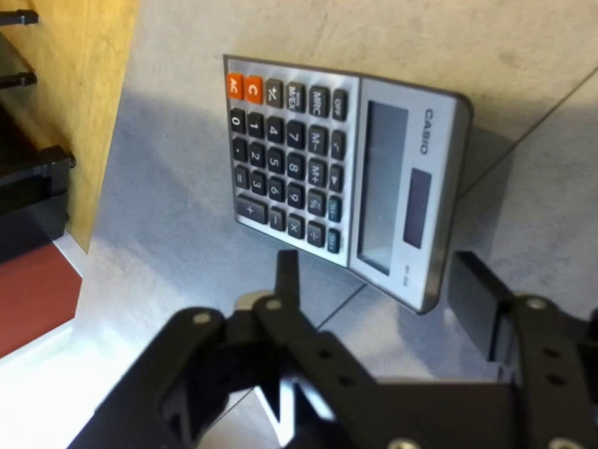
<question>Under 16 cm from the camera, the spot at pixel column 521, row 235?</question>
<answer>Nope</answer>
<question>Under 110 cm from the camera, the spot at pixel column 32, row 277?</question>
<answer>Nope</answer>
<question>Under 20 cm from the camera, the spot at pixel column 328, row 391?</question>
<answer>Yep</answer>
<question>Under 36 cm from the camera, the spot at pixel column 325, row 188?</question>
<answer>Yep</answer>
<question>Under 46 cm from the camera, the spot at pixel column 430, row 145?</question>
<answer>Yep</answer>
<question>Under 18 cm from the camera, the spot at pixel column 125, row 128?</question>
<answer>Nope</answer>
